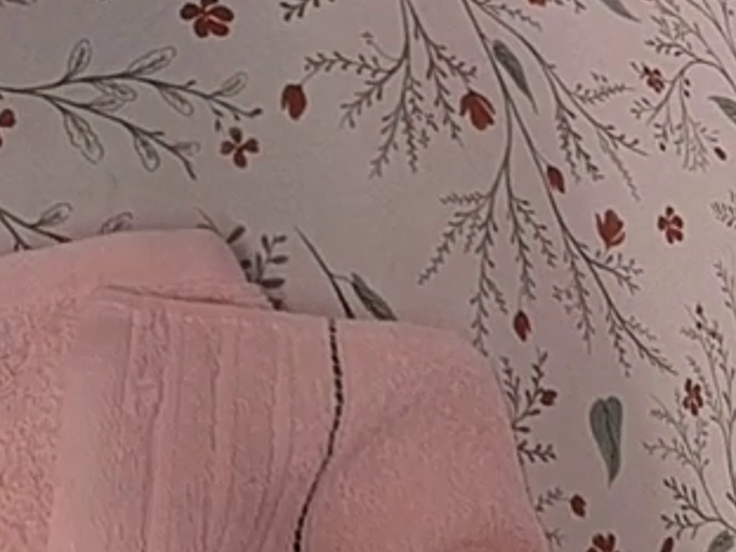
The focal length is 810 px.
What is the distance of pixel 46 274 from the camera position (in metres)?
0.20

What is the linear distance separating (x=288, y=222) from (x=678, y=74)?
22.4cm

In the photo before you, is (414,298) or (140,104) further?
(414,298)

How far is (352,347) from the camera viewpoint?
21.9 centimetres

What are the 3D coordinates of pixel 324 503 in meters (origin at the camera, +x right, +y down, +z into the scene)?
(-0.011, 0.062, 0.213)

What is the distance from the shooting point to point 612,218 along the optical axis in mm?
315

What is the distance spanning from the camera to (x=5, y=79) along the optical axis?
0.21 m

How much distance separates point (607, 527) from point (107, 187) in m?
0.21

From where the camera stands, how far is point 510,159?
295 mm

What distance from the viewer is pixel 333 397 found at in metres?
0.22

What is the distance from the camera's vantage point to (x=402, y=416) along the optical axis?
8.83 inches

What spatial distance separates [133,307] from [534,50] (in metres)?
0.20

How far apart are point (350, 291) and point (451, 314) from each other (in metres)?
0.04

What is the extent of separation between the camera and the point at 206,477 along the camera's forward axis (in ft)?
0.64

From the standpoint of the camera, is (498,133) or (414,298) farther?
(498,133)

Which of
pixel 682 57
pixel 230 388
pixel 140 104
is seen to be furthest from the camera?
pixel 682 57

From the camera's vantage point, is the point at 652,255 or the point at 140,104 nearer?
the point at 140,104

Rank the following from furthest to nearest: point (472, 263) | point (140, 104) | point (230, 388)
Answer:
point (472, 263)
point (140, 104)
point (230, 388)

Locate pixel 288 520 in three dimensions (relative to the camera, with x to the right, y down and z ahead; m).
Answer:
(-0.019, 0.061, 0.195)

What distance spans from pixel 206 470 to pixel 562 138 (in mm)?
195

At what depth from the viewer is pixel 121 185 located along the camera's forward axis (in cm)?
22.1

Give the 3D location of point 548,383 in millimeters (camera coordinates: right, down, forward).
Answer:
(65, 39, 282)
